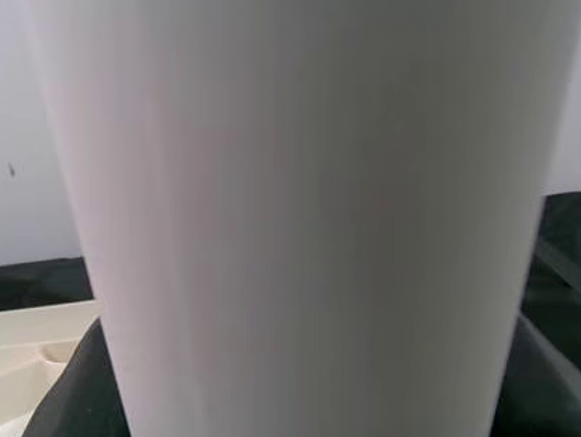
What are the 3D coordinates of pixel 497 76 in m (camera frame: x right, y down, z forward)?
(0.016, -0.011, 0.047)

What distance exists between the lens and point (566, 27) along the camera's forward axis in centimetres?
4.9

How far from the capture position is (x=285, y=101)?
0.139 ft

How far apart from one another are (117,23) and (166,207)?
15 millimetres

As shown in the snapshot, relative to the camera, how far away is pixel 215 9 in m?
0.04

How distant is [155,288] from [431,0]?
1.30 inches

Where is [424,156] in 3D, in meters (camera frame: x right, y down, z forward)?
(0.011, -0.005, 0.047)

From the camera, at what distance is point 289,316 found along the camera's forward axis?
50 millimetres

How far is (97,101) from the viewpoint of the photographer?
1.80 inches

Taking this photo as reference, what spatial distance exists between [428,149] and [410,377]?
0.02 metres

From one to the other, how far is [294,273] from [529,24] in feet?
0.09

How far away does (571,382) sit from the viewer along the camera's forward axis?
0.07m

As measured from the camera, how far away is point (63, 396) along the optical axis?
0.06 m

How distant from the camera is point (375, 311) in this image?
0.05 m

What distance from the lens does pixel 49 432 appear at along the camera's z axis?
5.8 cm

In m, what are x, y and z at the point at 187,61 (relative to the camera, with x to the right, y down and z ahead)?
(-0.008, -0.011, 0.041)

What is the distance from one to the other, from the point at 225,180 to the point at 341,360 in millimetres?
21
